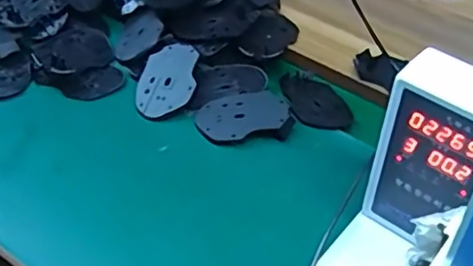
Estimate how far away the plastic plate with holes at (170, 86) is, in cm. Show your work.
Opposite edges: (184, 44), (152, 120)
True span ≈ 10.2 cm
Apparent span = sqrt((184 - 152)^2 + (120 - 44)^2) = 82 px
Focal length ≈ 600 px
Depth = focal length * true span / apparent span = 600 * 10.2 / 82 = 74.6 cm
